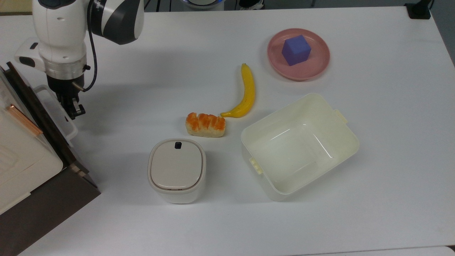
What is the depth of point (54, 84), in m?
0.668
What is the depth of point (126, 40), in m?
0.656
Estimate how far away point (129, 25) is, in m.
0.630
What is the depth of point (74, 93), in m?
0.702
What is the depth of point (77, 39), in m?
0.591
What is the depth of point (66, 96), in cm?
71.5
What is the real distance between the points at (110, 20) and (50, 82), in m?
0.191
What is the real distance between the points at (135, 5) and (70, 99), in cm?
25.7
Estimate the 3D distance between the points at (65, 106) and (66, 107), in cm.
0.8
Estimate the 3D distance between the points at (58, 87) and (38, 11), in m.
0.182
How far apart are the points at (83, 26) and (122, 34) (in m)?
0.074
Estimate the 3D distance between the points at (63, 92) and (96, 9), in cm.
19.8
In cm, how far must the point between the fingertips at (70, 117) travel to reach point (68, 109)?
5.5
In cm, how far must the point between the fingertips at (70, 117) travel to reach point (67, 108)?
6.1
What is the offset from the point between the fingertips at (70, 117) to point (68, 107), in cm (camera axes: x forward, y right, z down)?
-5.4, 2.2, -2.0
